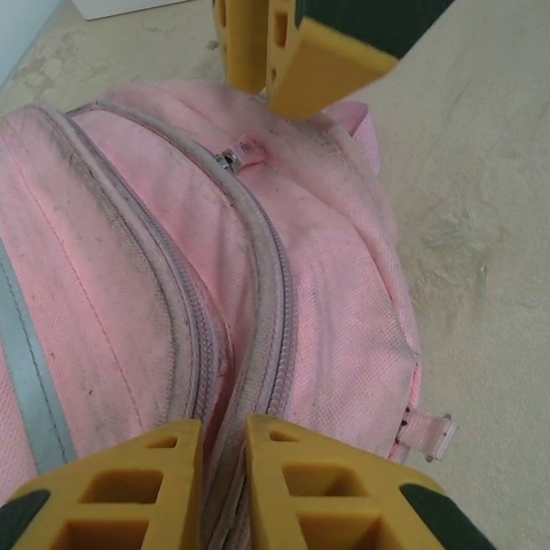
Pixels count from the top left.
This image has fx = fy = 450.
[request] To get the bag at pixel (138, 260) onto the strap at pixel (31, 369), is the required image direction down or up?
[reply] Down.
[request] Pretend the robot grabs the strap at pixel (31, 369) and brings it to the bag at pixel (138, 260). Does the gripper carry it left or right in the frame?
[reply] Right.
